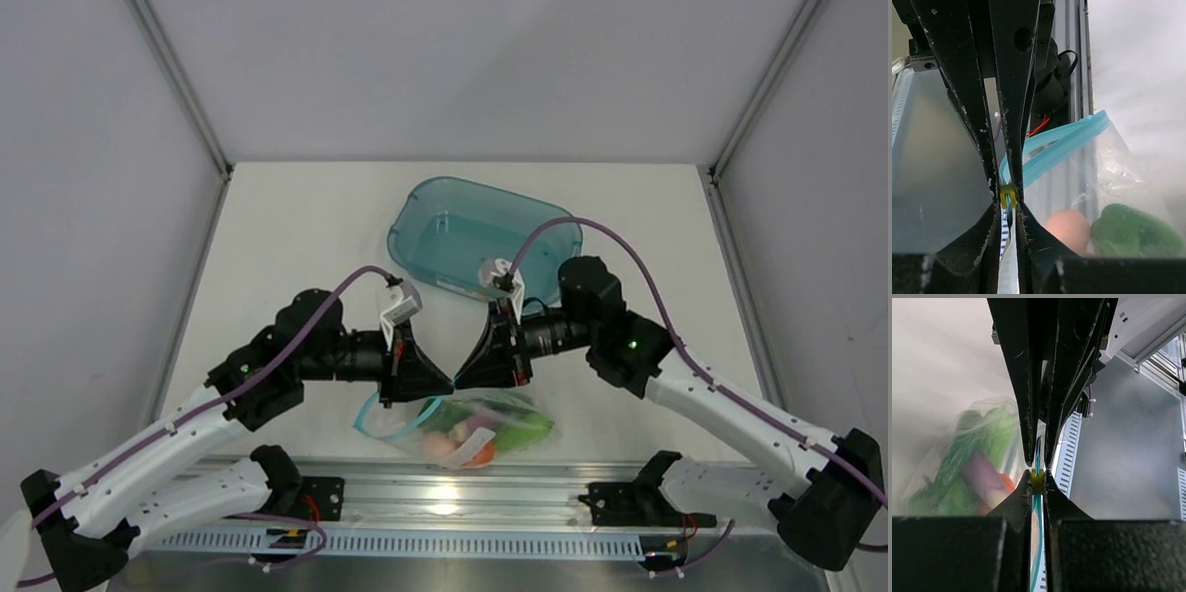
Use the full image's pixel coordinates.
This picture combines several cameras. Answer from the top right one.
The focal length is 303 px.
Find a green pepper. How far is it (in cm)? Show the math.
Pixel: (1133, 231)
Edge pixels: (1091, 230), (1174, 230)
Size in pixels = 1174 - 1091 = 83 px
Physical size ≈ 9.4 cm
Depth = focal length × physical size / size in pixels = 303 × 9.4 / 83 = 34.3 cm
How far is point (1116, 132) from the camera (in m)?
0.434
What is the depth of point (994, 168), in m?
0.159
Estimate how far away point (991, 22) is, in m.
0.120
